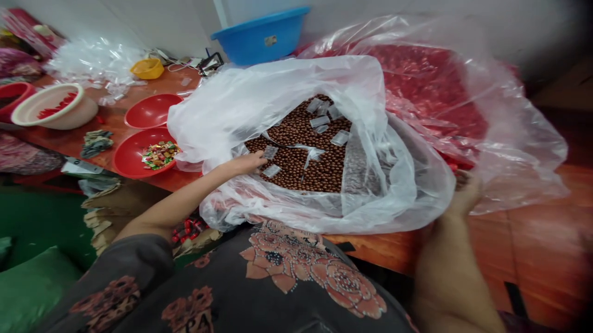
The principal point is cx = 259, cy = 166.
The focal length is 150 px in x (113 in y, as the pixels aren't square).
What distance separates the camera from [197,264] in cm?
19.3

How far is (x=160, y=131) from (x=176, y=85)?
0.453 meters

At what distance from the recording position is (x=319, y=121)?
442 millimetres

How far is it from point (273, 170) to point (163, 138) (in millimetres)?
429

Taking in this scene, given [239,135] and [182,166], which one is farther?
[182,166]

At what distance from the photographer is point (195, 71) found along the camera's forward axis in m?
0.774

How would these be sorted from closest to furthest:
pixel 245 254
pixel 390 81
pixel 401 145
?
pixel 245 254 < pixel 401 145 < pixel 390 81

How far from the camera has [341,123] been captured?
41.9 cm

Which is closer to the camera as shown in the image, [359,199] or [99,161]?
[359,199]

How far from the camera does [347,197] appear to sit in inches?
13.41

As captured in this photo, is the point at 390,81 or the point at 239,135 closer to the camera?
the point at 239,135

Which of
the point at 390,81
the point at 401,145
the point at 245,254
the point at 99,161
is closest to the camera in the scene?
the point at 245,254

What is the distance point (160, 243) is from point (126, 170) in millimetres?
415

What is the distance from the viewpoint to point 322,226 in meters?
0.343

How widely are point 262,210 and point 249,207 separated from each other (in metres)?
0.035

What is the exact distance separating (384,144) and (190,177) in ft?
1.910

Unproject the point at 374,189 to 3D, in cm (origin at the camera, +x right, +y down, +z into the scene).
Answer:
(26.0, 6.9, 32.7)

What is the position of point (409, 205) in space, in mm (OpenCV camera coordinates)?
(295, 100, 285)

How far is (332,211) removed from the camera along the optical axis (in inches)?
13.70

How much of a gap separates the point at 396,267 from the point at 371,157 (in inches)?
13.05

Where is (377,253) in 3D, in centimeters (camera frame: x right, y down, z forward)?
(27.8, 27.2, 34.4)

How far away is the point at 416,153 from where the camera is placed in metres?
0.341

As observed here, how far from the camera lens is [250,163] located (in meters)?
0.370
